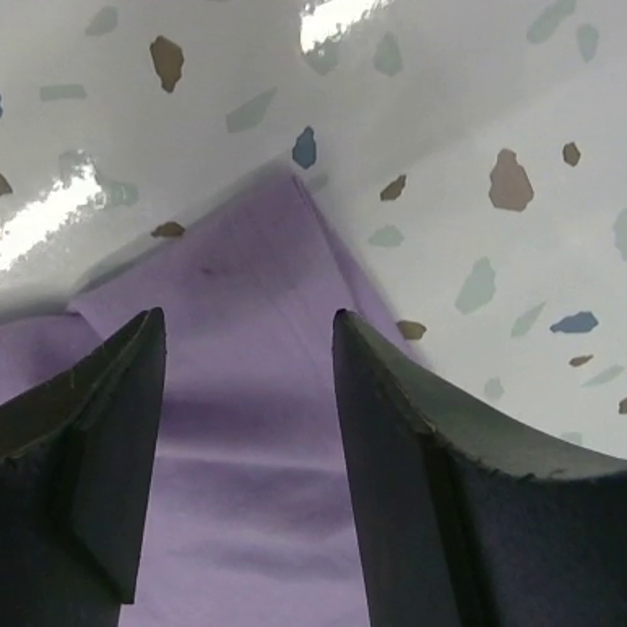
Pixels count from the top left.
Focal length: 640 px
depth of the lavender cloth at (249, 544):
24 cm
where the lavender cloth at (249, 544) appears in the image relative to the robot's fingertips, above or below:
below
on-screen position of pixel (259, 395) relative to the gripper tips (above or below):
below
